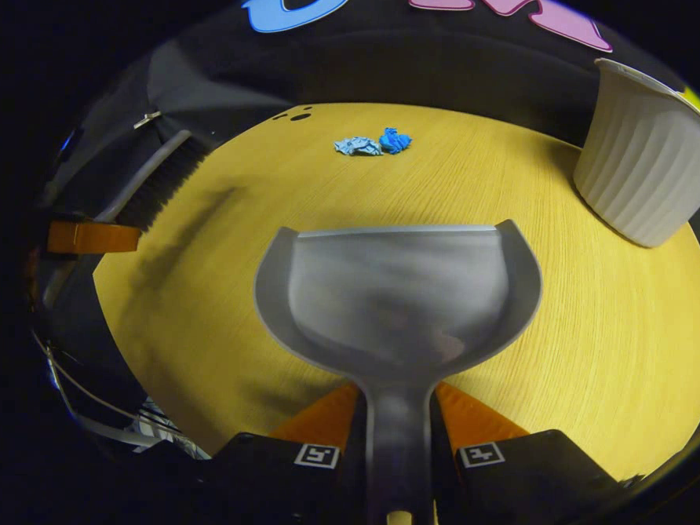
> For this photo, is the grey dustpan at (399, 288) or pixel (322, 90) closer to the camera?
The nearer one is the grey dustpan at (399, 288).
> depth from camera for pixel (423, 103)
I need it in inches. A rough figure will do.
It's roughly 18 in from the lens.
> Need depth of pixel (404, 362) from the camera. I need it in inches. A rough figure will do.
I'd say 6 in.
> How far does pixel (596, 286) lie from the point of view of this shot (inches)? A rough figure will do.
6 in from the camera.
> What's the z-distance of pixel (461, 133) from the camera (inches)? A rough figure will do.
Roughly 13 in from the viewpoint.
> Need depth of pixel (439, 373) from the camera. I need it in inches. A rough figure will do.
It's about 5 in away.
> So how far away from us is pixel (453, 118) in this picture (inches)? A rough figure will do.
Roughly 15 in.
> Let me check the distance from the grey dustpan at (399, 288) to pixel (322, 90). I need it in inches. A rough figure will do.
Roughly 27 in.
